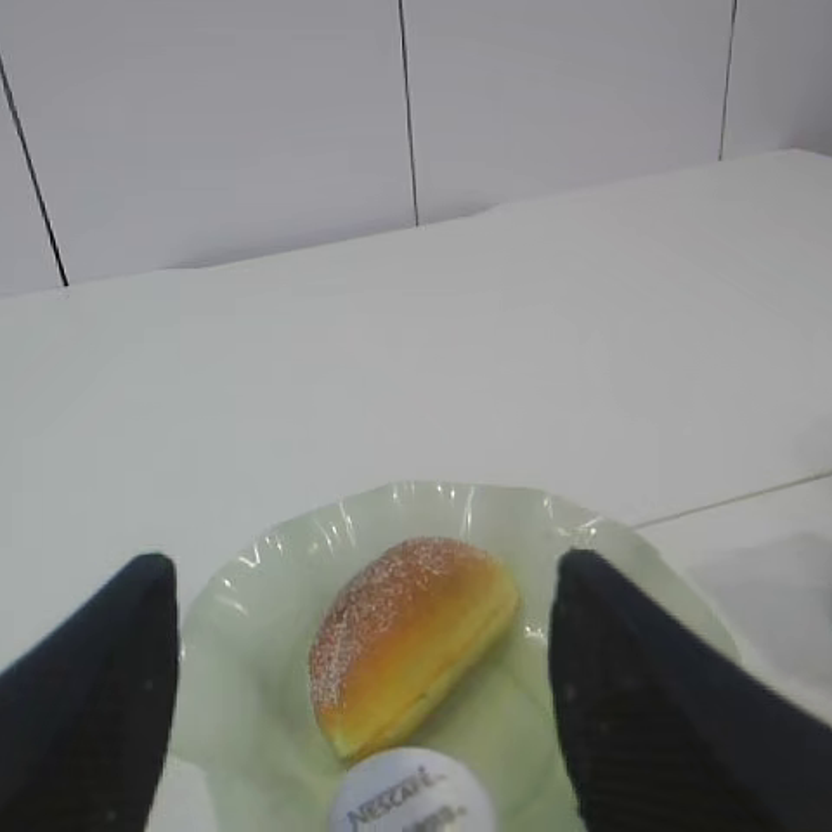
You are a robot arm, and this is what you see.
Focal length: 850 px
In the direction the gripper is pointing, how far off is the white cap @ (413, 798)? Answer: 0.016 m.
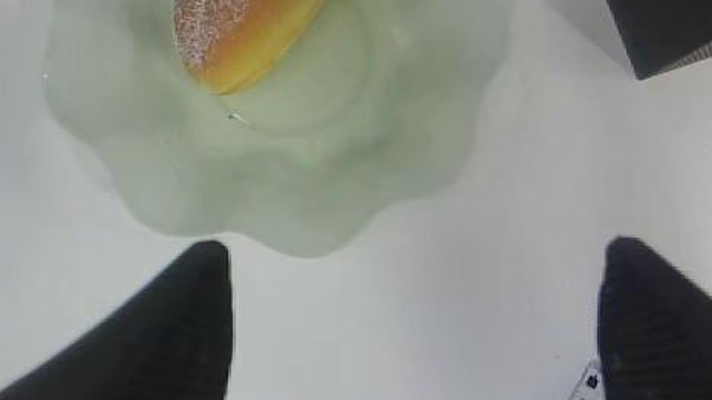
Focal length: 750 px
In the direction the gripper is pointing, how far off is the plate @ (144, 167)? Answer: 0.217 m.
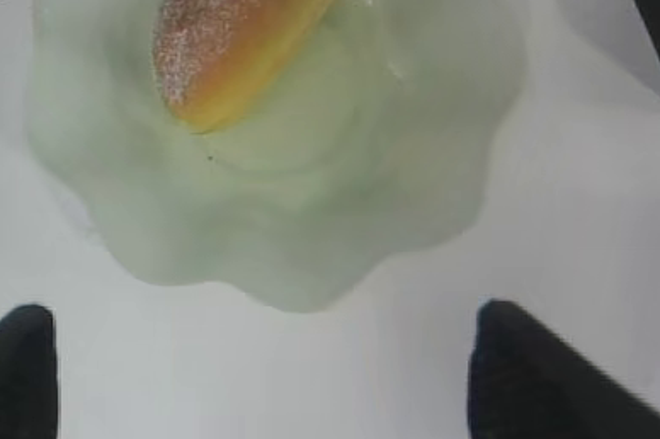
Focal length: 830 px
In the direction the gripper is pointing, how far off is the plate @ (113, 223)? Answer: 0.223 m.
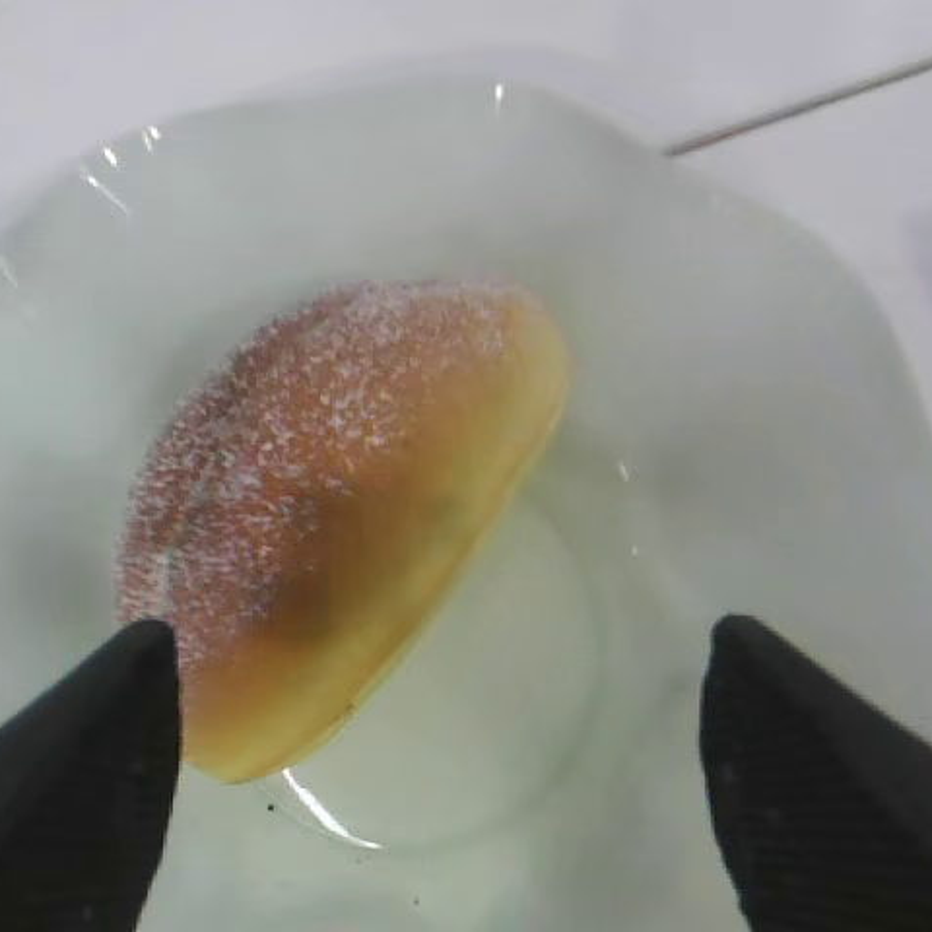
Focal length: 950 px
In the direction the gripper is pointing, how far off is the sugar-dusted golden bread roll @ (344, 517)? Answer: 0.047 m.
